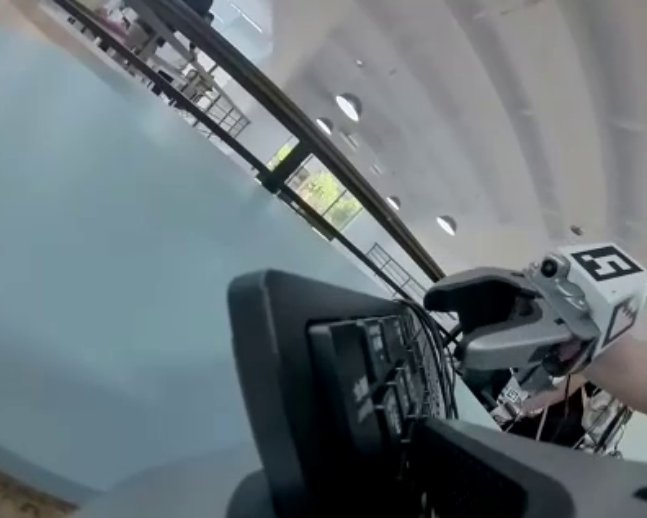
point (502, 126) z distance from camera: 3.087 metres
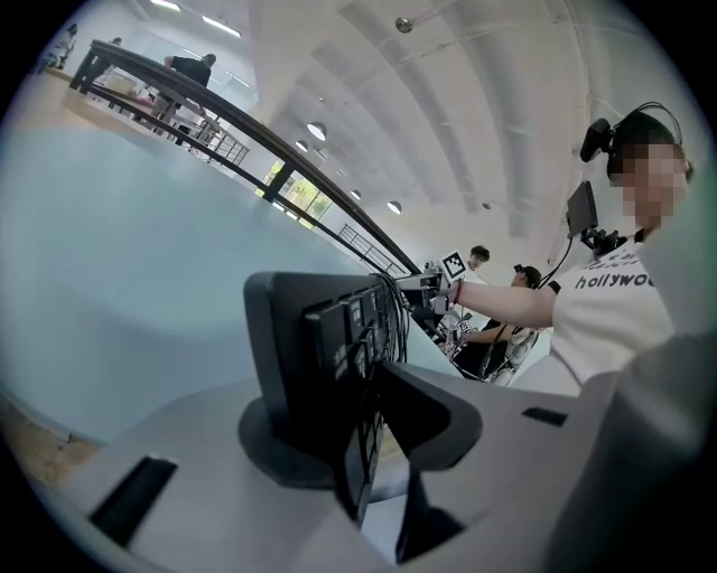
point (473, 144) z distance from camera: 2.336 metres
